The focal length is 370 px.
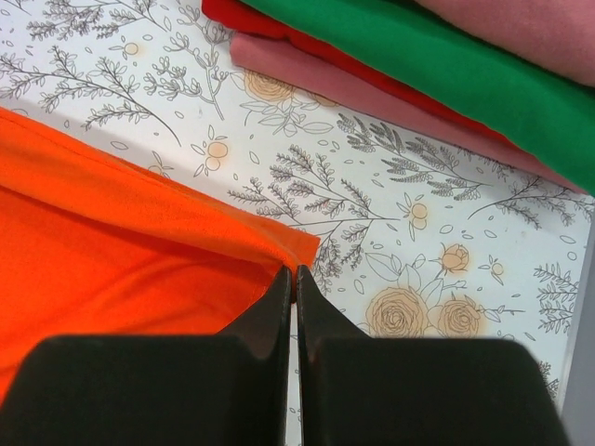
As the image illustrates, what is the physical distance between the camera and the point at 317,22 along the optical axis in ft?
0.617

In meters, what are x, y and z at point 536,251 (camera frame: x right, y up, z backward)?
(0.161, -0.016, -0.244)

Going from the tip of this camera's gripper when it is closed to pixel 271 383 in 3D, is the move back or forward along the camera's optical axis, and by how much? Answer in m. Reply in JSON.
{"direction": "back", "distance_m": 0.100}

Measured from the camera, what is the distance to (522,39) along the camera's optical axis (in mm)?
156

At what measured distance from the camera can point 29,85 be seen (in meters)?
0.235

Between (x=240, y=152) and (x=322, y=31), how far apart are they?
3.49 inches

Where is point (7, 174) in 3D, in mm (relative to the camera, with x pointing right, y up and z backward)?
(-173, 32, -216)

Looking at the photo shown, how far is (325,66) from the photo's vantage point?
230mm

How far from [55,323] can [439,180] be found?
254mm

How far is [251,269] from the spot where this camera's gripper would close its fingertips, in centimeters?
7.7

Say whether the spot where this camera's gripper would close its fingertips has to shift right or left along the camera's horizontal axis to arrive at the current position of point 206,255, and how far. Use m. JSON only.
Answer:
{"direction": "left", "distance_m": 0.053}

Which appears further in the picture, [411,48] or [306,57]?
[306,57]

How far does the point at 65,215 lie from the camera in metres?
0.221

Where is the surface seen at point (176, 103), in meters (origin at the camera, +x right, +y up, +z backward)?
(-0.081, 0.082, -0.241)

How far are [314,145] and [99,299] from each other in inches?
6.43

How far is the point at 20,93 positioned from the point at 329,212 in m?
0.214

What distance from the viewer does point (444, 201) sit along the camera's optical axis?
0.245 metres

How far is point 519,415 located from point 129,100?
0.265 m

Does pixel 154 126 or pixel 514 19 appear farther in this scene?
pixel 154 126

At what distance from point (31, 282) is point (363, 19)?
0.236 m

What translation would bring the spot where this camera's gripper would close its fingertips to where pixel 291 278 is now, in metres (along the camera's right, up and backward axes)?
(-0.001, 0.001, 0.019)

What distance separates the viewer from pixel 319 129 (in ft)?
0.809

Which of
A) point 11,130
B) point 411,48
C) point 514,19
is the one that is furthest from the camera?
point 11,130

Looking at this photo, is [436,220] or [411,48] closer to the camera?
[411,48]

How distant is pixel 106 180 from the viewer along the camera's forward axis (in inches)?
7.58

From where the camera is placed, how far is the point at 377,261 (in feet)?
0.765

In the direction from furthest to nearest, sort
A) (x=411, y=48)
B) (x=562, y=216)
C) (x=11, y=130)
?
(x=562, y=216) > (x=11, y=130) > (x=411, y=48)
